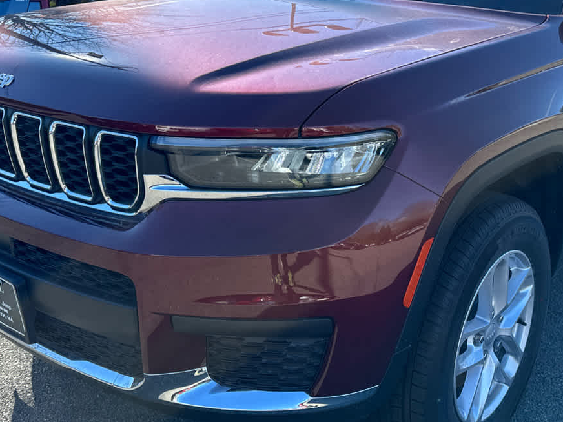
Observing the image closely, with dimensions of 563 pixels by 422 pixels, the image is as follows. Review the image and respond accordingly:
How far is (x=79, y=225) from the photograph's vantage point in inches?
74.5

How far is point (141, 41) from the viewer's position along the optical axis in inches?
85.3

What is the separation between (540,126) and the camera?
2201 millimetres

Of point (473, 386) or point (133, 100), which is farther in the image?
point (473, 386)

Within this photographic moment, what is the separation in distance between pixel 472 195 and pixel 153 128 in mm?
836

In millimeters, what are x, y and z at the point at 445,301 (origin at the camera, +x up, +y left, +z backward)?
(-239, -433, -1961)

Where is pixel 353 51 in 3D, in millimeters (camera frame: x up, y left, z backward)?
(431, -195, -2015)

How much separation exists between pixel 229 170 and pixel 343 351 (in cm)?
51

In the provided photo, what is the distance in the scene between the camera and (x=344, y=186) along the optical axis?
5.67 ft

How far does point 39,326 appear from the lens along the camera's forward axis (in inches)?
83.5

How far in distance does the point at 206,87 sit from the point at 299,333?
2.01ft

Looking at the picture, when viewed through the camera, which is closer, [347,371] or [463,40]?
[347,371]

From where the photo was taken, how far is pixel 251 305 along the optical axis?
174 centimetres

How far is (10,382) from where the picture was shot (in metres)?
2.92

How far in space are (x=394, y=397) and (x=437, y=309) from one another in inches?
11.2

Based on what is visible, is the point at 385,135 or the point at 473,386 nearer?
the point at 385,135

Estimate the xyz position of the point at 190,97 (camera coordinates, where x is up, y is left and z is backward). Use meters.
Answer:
(0.26, 0.21, -1.76)

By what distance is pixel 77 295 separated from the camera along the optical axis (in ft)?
6.30

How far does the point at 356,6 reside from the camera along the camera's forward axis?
103 inches

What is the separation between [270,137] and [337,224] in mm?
247

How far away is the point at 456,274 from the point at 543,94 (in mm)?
672
